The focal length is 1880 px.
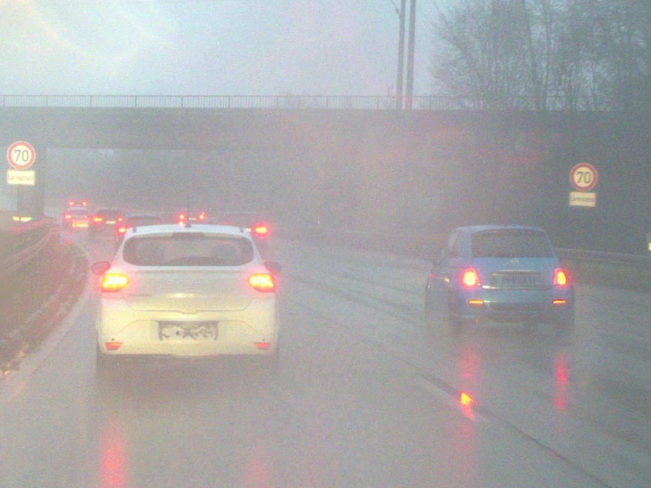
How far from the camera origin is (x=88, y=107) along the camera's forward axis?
50.1m

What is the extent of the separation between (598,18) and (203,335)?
35691 millimetres

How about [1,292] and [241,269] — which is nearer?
[241,269]

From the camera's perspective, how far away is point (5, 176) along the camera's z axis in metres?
49.8

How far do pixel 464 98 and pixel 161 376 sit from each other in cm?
3533

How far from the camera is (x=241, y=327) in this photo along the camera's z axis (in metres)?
16.3

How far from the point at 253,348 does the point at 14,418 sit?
3456 cm

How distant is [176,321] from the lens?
16246mm

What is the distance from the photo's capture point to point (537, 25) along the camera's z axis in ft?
166

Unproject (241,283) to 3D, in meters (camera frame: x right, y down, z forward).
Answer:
(-0.73, 0.34, 16.32)

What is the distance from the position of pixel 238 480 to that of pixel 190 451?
0.49 m

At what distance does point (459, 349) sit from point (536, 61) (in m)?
27.9

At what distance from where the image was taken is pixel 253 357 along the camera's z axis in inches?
643

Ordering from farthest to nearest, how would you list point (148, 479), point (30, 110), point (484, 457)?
point (30, 110) > point (484, 457) > point (148, 479)

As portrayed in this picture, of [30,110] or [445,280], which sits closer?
[445,280]

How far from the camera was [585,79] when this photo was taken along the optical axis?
50.5 metres

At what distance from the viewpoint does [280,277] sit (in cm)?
1643

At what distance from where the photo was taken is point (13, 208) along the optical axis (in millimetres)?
49946

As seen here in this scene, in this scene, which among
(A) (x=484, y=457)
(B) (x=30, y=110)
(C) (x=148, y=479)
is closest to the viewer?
(C) (x=148, y=479)

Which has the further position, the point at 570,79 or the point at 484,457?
the point at 570,79

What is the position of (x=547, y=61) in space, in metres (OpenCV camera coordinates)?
(5.92, -4.87, 50.52)

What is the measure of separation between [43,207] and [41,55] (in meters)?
4.02

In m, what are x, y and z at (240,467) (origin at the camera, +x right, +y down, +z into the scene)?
(-0.74, 1.93, 16.31)
